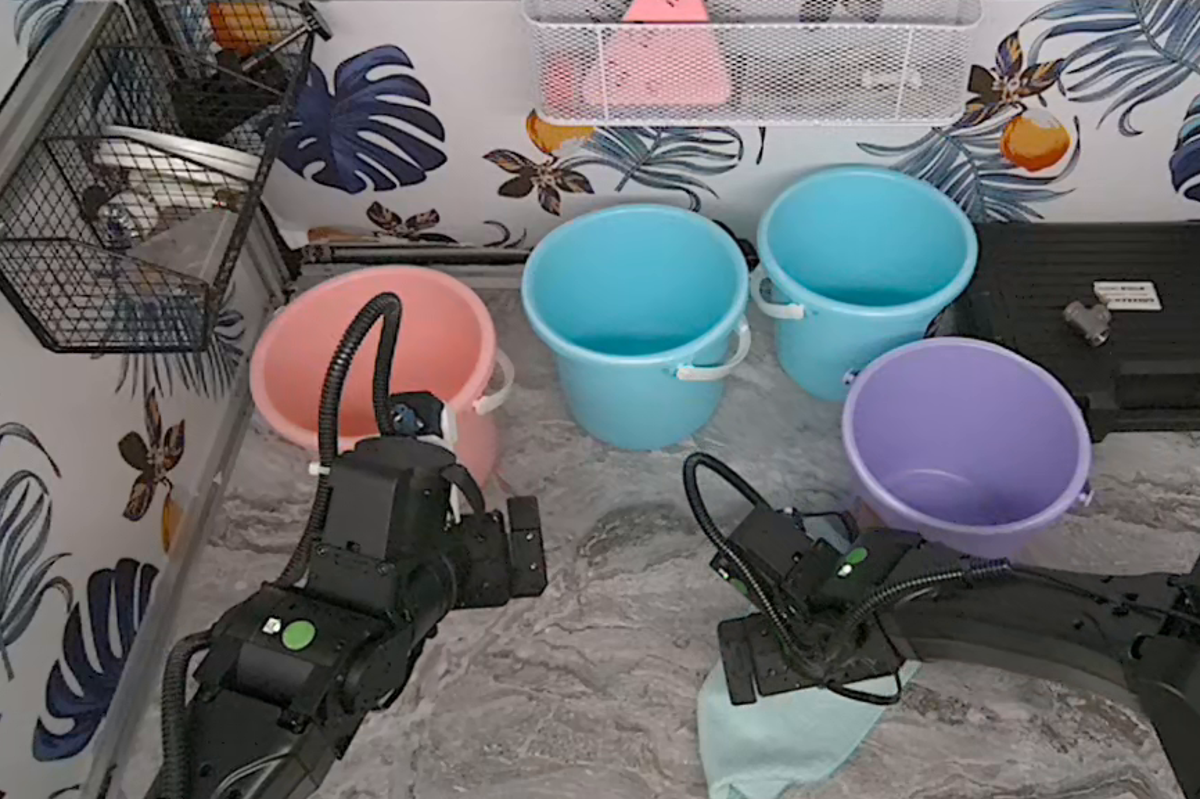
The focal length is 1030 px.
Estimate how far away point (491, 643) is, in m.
0.94
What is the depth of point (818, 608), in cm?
66.3
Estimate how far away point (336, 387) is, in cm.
54.3
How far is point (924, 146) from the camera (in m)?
1.12
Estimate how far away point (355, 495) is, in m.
0.56
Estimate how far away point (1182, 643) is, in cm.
52.7
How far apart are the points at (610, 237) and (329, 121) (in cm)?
35.2
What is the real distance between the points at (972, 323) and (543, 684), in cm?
58.5
